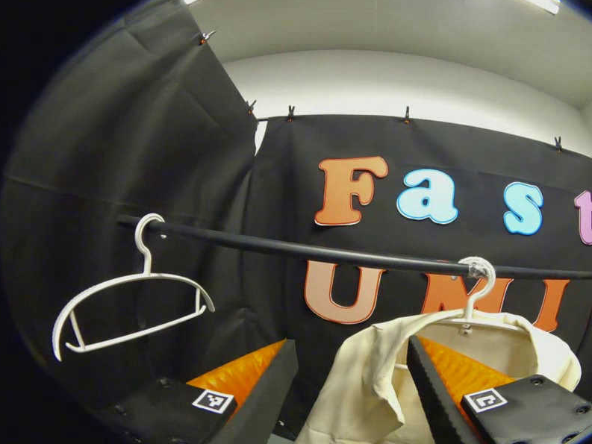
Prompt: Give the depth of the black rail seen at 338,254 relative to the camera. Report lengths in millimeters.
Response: 265 millimeters or so.

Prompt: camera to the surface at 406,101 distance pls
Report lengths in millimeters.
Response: 1033 millimeters, roughly.

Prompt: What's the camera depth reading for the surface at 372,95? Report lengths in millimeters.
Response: About 1119 millimeters from the camera.

